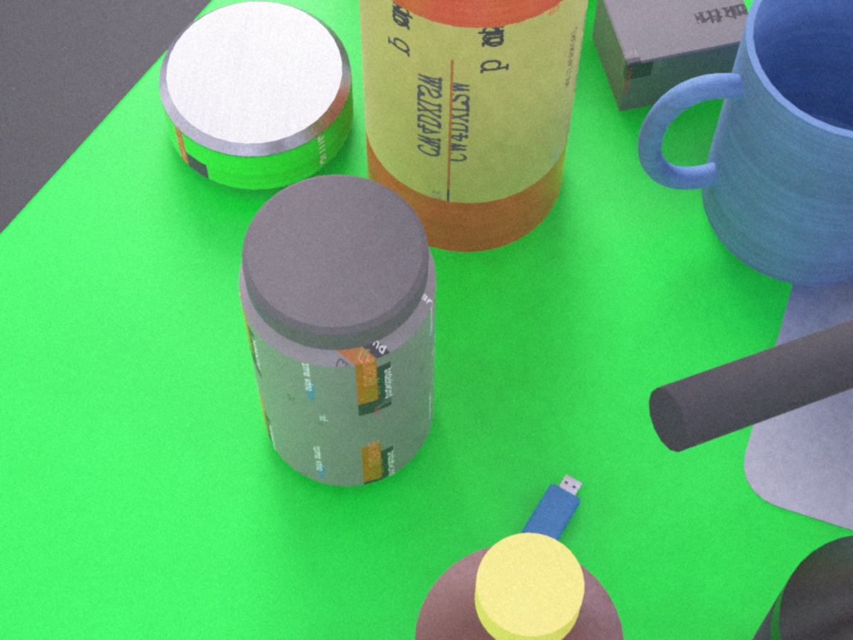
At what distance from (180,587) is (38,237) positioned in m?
0.177

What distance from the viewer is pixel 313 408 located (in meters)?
0.590

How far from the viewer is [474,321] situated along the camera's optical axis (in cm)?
69.4

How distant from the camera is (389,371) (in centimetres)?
57.3

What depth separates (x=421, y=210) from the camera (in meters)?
0.689

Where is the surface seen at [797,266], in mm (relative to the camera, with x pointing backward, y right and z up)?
(-690, 158, 23)

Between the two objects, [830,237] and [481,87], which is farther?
[830,237]

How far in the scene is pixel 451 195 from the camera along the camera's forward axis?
67.1 centimetres

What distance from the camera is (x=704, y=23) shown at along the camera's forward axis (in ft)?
2.381

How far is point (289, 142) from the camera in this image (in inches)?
27.47

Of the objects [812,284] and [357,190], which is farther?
[812,284]

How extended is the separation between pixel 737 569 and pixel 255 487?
0.641 feet

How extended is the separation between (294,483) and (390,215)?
14.6 centimetres

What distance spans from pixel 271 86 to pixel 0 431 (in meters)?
0.187

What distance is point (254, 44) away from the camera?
72.0 centimetres

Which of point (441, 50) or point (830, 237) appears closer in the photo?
point (441, 50)

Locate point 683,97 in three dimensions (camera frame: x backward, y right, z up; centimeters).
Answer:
(-63.8, 10.1, 8.7)
